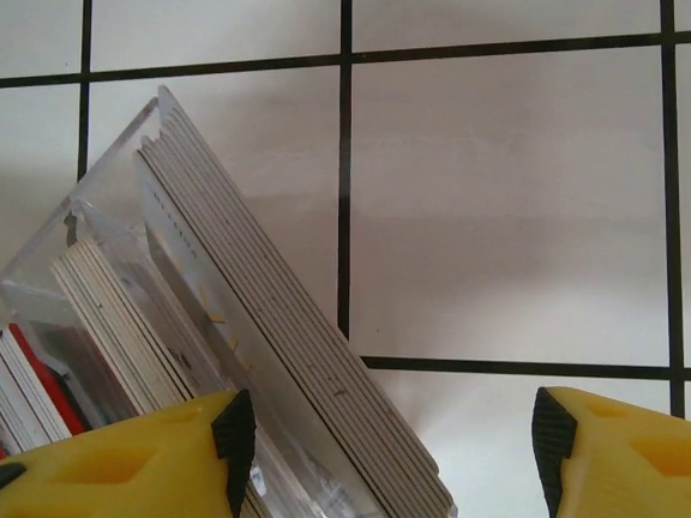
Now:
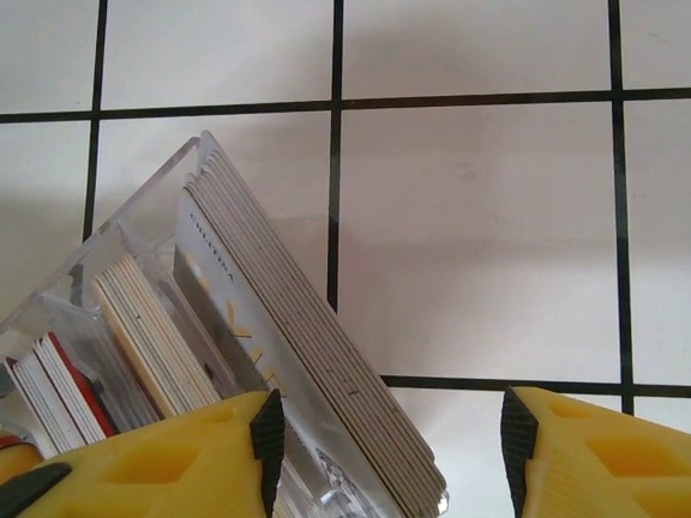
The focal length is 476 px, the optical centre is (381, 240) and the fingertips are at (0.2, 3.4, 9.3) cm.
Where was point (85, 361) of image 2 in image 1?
[53, 354]
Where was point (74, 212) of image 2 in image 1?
[61, 189]
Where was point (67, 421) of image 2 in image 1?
[31, 418]
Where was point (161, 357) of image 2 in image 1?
[125, 350]
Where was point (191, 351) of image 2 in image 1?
[162, 342]
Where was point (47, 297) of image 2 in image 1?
[9, 285]
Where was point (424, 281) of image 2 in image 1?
[440, 258]
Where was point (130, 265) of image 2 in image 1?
[89, 247]
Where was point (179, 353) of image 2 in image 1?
[147, 344]
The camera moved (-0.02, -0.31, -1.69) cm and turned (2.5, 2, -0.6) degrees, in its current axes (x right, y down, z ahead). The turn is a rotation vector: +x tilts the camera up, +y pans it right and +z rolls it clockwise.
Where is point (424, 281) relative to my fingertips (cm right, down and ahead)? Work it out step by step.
Same point in image 1: (440, 258)
Lens distortion: small
Corrected for the turn = (440, 258) rotated by (-2.5, -2, 0.6) degrees = (423, 279)
Parallax in y = 279 - 281 = -2 px, too small to triangulate
Depth: about 16.7 cm
Right of the camera = (x - centre x) * depth / focal length = (424 - 381) * 16.7 / 476 = 1.5 cm
Down from the camera = (y - centre y) * depth / focal length = (281 - 240) * 16.7 / 476 = 1.4 cm
Offset = (right, down, depth) - fingertips = (1.5, 1.4, 16.7) - (0.2, 3.4, 9.3) = (1.3, -2.0, 7.4) cm
Would closing now pinch that exact spot? no
